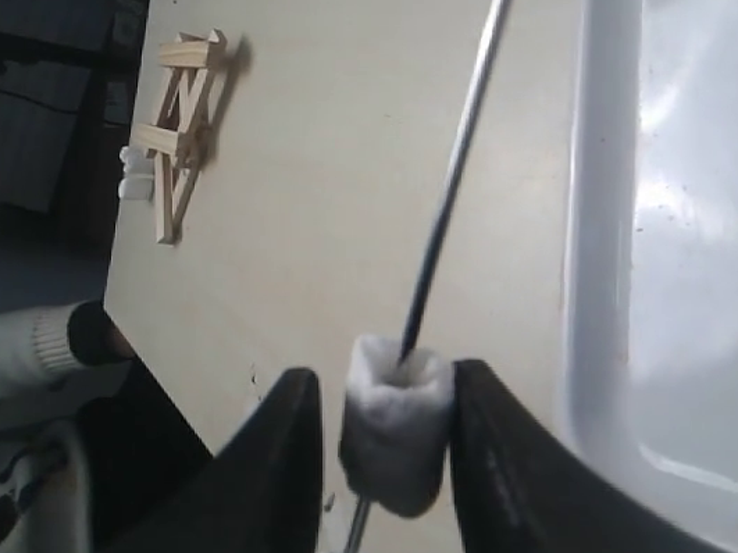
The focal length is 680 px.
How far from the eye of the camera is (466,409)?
0.102 meters

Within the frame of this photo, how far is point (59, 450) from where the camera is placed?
1.049 m

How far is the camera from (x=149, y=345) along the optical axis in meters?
0.641

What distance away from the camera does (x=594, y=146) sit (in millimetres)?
230

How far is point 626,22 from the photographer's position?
227 mm

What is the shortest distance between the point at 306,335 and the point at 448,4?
0.198 metres

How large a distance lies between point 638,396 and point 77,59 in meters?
1.713

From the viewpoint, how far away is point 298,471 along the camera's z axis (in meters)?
0.096

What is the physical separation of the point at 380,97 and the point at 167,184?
305 mm

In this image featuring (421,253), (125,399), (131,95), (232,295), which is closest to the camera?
(421,253)

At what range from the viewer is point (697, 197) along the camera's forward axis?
20.5 centimetres

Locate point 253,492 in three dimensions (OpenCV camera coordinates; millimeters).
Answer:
(-13, 25, 81)

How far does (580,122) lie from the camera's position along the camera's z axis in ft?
0.763

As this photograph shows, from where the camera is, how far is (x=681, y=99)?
0.210 metres

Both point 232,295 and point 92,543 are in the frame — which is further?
point 92,543

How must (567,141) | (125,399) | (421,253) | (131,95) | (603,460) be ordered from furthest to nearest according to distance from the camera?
(131,95), (125,399), (421,253), (567,141), (603,460)

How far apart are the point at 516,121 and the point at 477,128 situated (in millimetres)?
22

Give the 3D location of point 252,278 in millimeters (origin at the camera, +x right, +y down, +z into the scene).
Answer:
(-79, 1, 469)

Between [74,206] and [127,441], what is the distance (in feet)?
3.420

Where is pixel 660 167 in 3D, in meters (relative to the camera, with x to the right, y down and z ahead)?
(0.092, -0.035, 0.215)

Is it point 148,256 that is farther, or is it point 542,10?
point 148,256

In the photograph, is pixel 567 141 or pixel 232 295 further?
pixel 232 295

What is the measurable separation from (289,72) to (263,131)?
0.048 metres
